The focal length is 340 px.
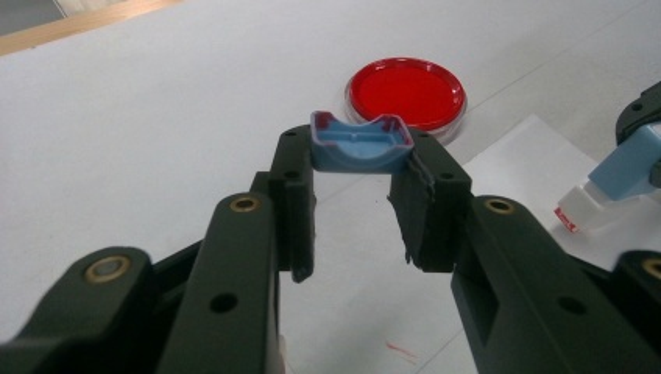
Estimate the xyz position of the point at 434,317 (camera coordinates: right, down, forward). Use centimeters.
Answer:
(4.6, 5.8, 15.0)

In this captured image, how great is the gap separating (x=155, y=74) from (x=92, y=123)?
0.06m

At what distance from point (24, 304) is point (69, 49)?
24.2 centimetres

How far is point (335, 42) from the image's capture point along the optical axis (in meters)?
0.29

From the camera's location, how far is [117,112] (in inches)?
9.48

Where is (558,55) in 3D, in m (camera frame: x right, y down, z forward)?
(0.186, -0.108, 0.273)

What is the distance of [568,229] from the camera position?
17.4 cm

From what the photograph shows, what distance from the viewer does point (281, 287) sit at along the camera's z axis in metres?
0.16

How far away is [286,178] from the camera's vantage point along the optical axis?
82 mm

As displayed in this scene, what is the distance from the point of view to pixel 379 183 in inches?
7.75

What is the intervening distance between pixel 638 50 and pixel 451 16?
152mm

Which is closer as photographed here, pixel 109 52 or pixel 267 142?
pixel 267 142

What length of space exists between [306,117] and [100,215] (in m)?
0.14

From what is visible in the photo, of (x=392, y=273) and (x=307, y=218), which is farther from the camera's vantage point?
(x=392, y=273)

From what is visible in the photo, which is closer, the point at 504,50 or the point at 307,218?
the point at 307,218

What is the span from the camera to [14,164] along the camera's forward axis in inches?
8.31

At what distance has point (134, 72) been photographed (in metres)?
0.27
